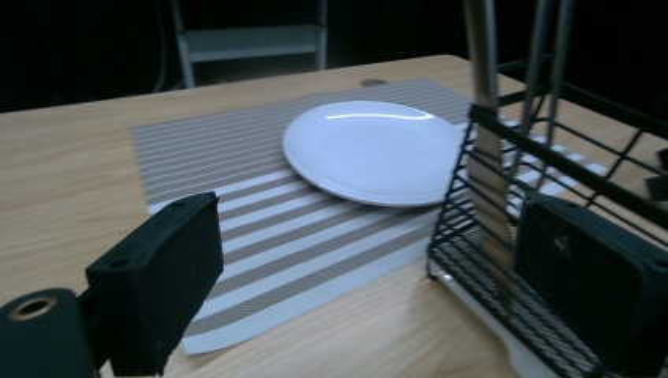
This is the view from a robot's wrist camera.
Which object lies further away from the lens, the plate at column 374, row 150 or the utensil handle at column 482, row 95? the plate
The utensil handle at column 482, row 95 to the plate at column 374, row 150, how far? Roughly is fine. Write numbers in words. twenty-one centimetres
What's the depth of the point at column 252, row 153 in this frame? Roughly is fine. Write numbers in words. thirty-six centimetres
What distance is the point at column 465, row 150 from the camera at? Roughly is fine. Write numbers in words. nineteen centimetres
Depth check: which is nearer the camera, the point at column 109, row 126 or the point at column 423, row 289? the point at column 423, row 289
What's the camera depth reading for the point at column 602, row 133? Roughly is fine. Write numbers in words. forty-five centimetres
Say the depth of the point at column 98, row 240. Roughly is fine. Write numbers in words. twenty-five centimetres
Estimate the camera's range to the point at column 377, row 303. Roughly is fine. Write numbers in words. twenty-three centimetres
